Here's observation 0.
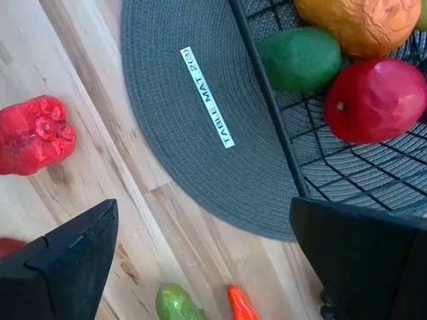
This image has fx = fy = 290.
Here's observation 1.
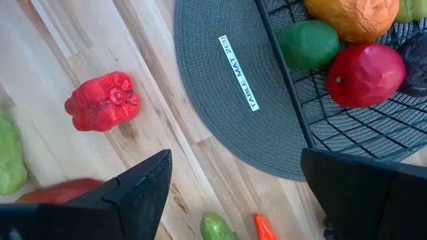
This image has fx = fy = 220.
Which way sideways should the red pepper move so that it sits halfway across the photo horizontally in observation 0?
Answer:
right
